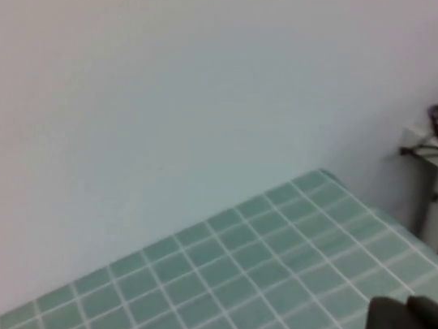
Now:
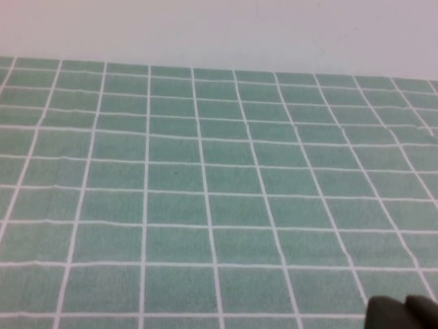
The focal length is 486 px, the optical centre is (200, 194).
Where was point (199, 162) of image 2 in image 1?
out of view
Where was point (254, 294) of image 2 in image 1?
out of view
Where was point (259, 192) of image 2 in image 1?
out of view
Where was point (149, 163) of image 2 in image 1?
out of view
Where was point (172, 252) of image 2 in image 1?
out of view
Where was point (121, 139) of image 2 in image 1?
out of view
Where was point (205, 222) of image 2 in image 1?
out of view
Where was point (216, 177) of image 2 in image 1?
out of view
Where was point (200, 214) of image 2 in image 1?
out of view
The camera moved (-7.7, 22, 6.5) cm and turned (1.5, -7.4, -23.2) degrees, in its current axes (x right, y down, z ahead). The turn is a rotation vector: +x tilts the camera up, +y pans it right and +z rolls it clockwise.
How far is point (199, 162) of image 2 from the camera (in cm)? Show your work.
In image 1: out of view, so can't triangulate
Depth by eye ≈ 39.5 cm
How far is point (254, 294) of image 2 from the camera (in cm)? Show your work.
In image 1: out of view, so can't triangulate
Depth by eye ≈ 29.7 cm
